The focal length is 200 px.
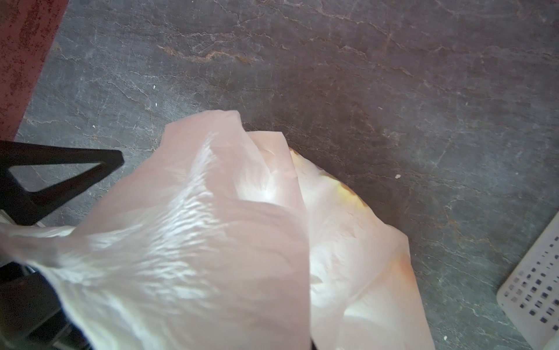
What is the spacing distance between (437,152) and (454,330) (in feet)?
0.807

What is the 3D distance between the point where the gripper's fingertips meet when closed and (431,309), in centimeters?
33.7

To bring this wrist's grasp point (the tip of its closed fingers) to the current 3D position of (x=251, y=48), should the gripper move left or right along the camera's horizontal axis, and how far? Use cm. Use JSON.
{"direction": "left", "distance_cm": 4.0}

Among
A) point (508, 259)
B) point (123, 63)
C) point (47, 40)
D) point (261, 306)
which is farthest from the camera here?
point (47, 40)

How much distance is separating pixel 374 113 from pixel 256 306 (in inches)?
11.11

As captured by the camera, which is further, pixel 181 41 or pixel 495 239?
pixel 181 41

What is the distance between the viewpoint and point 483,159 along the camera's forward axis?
273 millimetres

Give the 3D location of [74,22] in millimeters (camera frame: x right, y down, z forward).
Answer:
(-387, -264, 373)

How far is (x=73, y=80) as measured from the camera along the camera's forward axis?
0.378 metres

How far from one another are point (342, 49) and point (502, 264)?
0.367 m

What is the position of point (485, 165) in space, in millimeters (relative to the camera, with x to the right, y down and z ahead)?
(292, -6, 273)

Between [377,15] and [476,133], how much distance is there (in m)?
0.212

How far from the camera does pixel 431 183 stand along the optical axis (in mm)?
285

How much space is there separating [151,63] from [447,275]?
57.6cm

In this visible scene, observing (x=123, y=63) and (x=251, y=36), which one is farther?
(x=123, y=63)

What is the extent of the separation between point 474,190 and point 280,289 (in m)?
0.342

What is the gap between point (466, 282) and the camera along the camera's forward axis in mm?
282

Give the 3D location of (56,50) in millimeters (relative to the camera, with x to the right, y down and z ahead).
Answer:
(-429, -218, 382)

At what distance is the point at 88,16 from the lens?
367mm

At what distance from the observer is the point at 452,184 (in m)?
0.281

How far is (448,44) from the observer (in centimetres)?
27.5

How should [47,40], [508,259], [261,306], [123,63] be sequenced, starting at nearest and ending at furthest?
[261,306]
[508,259]
[123,63]
[47,40]

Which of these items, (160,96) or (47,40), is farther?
(47,40)

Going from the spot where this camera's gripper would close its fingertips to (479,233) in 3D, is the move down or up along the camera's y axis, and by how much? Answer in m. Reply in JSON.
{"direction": "down", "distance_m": 0.034}

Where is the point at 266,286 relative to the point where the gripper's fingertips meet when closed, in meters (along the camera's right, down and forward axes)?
(-0.006, 0.027, 0.044)

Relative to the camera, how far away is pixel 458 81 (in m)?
0.275

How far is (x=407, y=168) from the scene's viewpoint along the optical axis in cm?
28.9
